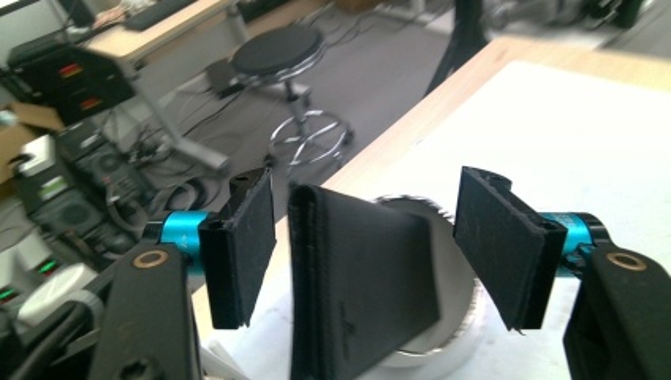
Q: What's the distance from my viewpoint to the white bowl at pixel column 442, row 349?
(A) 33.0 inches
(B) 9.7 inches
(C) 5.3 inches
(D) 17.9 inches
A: B
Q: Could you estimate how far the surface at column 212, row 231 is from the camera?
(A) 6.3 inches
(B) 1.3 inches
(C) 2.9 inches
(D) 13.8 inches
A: C
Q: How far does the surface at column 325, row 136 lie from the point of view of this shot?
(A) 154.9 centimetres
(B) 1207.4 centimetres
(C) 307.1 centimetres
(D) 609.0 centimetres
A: A
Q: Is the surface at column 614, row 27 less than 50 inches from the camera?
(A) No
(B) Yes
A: A
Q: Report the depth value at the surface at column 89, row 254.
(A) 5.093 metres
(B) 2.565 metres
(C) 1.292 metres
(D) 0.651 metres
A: C
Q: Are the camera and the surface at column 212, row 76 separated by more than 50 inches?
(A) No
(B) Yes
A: B
